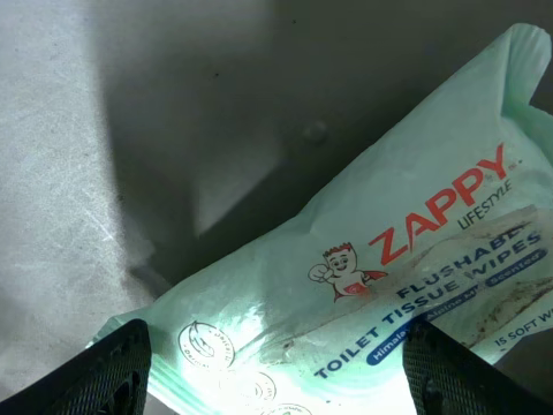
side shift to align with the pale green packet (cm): right 4.4
